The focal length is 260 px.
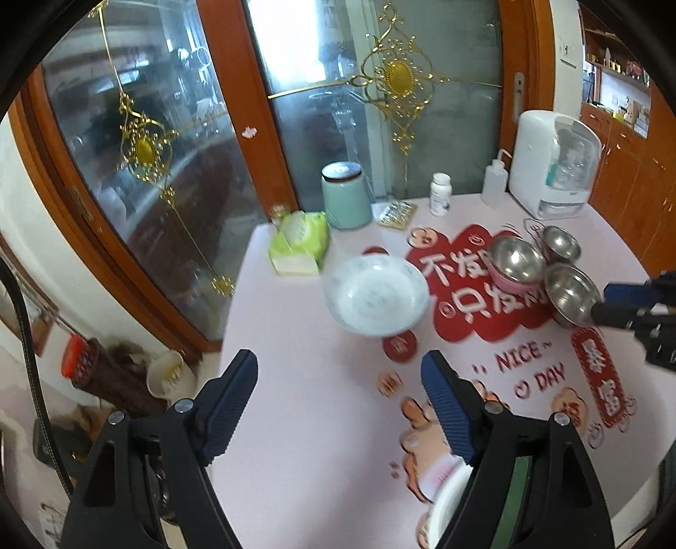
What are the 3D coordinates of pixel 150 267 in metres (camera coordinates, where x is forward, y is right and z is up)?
(0.824, -0.724, 0.072)

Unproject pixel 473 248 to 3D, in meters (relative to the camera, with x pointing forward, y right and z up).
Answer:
(0.504, 0.296, 0.083)

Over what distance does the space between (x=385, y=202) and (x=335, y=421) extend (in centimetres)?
53.1

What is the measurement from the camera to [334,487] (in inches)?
10.58

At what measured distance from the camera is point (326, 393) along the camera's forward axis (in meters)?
0.36

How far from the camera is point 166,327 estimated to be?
101.9 centimetres

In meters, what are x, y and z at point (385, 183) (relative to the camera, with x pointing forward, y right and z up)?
(0.661, 0.132, 0.280)

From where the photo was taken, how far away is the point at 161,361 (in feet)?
3.64

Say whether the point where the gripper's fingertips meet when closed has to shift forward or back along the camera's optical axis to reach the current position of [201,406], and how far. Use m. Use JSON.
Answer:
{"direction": "back", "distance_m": 0.059}

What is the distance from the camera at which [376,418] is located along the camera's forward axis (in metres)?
0.33

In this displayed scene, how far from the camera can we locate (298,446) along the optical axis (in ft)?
1.03

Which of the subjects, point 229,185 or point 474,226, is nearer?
point 474,226

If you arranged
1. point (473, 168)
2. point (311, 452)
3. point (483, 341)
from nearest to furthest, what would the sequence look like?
point (311, 452) < point (483, 341) < point (473, 168)

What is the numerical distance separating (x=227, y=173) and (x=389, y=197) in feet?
1.50

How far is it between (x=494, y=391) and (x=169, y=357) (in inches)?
54.87

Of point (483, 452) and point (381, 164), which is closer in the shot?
point (483, 452)

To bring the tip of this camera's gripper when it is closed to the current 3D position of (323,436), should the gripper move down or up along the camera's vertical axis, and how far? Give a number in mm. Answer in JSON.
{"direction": "down", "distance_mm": 174}

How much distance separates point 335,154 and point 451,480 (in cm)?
68.9

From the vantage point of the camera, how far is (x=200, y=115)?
47.0 centimetres

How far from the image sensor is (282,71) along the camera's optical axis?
0.41m

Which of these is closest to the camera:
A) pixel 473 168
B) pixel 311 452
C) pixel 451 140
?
pixel 311 452

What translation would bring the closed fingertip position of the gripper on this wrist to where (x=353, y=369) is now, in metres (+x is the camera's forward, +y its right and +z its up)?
(0.251, 0.027, -0.092)

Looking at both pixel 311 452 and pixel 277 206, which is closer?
pixel 311 452

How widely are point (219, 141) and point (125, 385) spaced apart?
110.8cm

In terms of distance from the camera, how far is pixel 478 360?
0.35m

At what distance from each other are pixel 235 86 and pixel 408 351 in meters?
0.62

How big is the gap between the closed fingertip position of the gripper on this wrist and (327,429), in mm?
257
